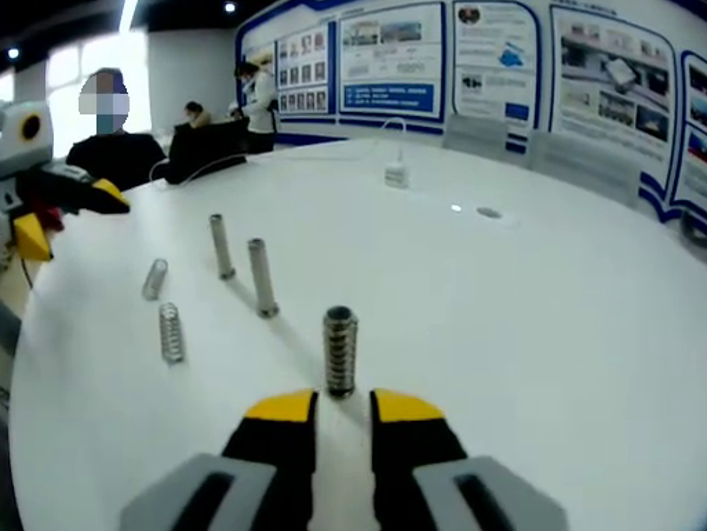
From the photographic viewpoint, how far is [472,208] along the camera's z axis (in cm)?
41.2

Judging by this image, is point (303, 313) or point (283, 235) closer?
point (303, 313)

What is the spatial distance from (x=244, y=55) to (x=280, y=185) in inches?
183.22

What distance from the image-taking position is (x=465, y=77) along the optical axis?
1.722 meters

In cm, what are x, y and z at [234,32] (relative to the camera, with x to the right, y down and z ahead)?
(-200.7, -397.8, 345.1)

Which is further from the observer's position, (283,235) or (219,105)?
(219,105)

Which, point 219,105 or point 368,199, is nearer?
point 368,199

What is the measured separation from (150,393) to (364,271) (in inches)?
7.75

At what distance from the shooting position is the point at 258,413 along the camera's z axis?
7.9 centimetres

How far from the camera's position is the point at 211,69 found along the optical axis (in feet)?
11.528

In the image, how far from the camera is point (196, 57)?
10.590 ft

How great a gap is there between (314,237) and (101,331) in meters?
0.237

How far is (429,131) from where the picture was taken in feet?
7.089

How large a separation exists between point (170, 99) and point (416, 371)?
4962mm

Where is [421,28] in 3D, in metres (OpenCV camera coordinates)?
(0.568, -1.911, 1.720)

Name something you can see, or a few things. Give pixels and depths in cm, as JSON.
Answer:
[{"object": "spring", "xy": [339, 351], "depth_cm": 12.7}]

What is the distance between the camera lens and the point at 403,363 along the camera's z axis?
0.555 feet

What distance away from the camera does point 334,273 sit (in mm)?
253
